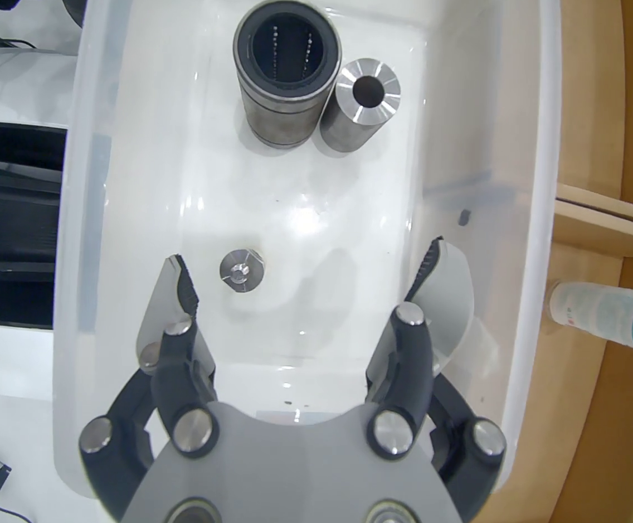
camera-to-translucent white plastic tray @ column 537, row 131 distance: 11.3 cm
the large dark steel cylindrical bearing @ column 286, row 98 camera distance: 12.0 cm
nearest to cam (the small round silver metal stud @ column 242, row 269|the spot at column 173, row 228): the small round silver metal stud @ column 242, row 269
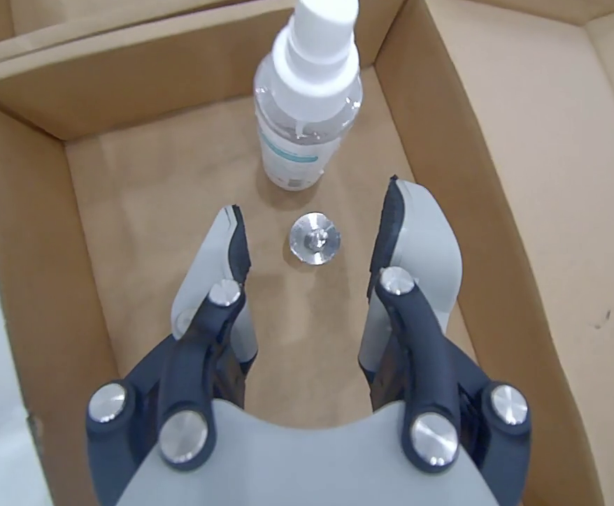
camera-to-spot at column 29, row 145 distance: 16.7 cm
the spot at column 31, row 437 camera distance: 13.3 cm
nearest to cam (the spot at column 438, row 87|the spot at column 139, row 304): the spot at column 438, row 87
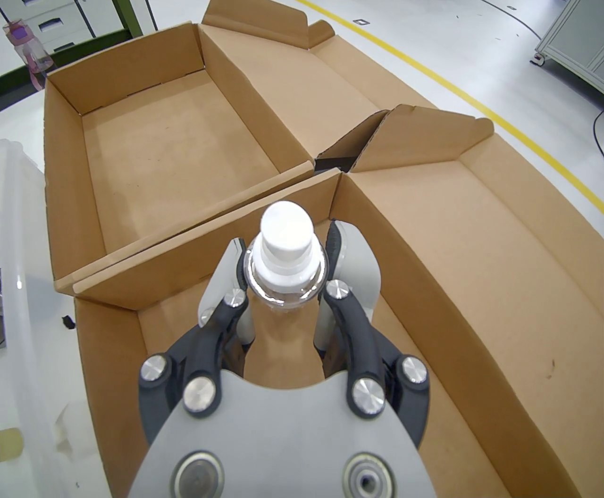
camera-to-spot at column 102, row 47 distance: 76.5 cm
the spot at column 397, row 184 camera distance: 19.4 cm
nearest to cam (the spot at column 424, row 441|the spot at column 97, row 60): the spot at column 424, row 441
